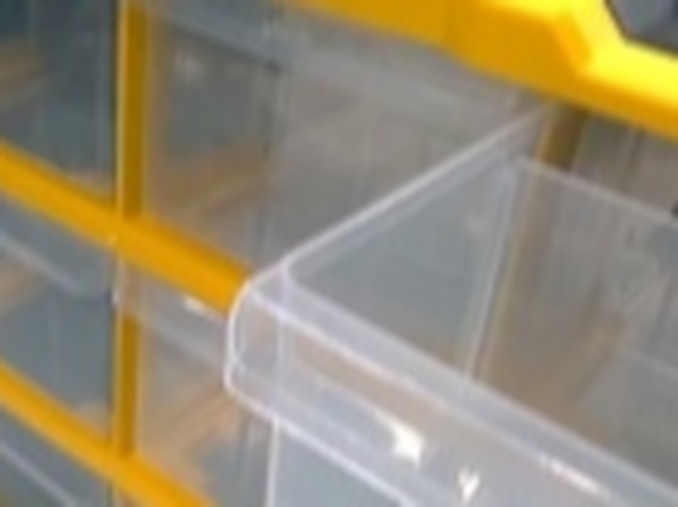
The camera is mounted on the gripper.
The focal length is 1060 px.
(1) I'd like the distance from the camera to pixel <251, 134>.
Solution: 272 millimeters
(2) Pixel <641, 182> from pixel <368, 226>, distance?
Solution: 69 millimeters
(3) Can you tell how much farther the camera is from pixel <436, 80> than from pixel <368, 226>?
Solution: 56 millimeters
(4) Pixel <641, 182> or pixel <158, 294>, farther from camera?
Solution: pixel <158, 294>
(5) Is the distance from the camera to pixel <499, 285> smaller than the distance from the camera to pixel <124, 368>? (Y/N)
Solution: Y
